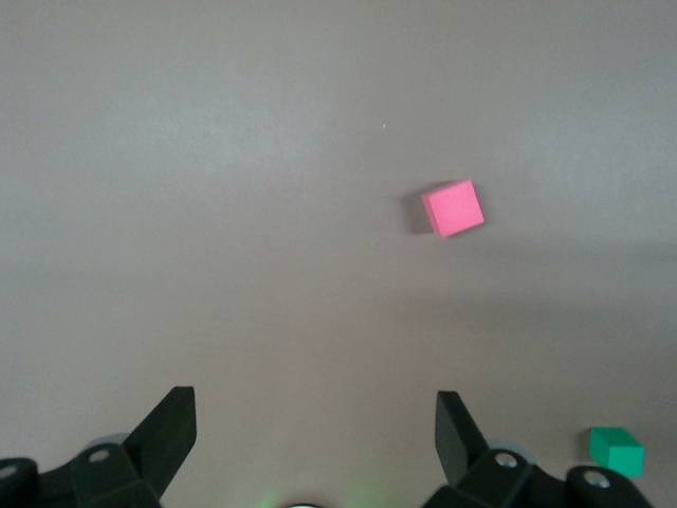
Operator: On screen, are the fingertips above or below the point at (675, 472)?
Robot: Above
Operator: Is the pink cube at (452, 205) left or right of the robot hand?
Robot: Right
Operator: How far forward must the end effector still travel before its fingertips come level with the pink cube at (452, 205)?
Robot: 39 cm
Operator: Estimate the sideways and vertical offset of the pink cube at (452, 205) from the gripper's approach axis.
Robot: 16 cm to the right / 10 cm up
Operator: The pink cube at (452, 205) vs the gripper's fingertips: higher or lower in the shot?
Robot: Higher
